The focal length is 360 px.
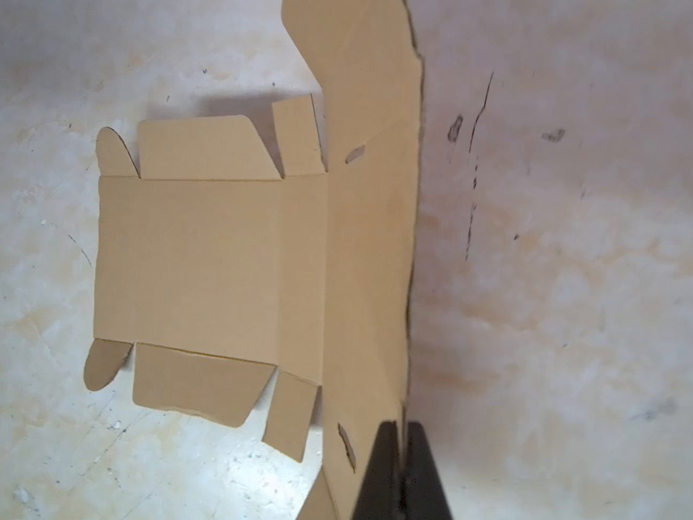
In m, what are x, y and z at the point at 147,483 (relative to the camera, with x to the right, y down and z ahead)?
(-0.168, 0.179, 0.343)

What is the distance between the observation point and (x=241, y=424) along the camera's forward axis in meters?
0.305

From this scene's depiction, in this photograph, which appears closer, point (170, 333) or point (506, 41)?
point (506, 41)

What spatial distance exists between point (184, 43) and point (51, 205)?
0.709ft

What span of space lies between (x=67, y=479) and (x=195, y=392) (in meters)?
0.163

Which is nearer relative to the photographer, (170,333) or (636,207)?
(636,207)

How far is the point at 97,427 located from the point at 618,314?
44.9 cm

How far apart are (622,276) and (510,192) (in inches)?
3.71

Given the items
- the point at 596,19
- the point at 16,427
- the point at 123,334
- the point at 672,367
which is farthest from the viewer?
the point at 16,427

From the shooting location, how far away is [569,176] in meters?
0.246

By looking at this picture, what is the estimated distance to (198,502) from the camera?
0.324 m

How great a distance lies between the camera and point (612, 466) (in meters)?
0.220

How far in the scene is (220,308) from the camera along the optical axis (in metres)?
0.310

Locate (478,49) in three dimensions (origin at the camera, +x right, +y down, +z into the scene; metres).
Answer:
(0.111, -0.165, 0.280)

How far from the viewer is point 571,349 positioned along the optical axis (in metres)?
0.235

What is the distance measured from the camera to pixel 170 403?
33.0 centimetres

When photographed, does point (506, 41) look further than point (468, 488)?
Yes

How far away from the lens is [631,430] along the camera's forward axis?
21.8cm

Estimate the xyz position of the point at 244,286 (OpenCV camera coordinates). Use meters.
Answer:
(-0.078, 0.019, 0.299)

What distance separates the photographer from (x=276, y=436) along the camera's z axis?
29.2 centimetres

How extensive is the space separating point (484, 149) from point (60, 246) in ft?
1.425

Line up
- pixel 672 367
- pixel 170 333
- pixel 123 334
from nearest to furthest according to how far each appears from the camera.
pixel 672 367
pixel 170 333
pixel 123 334

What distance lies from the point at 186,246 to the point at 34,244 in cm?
22.2
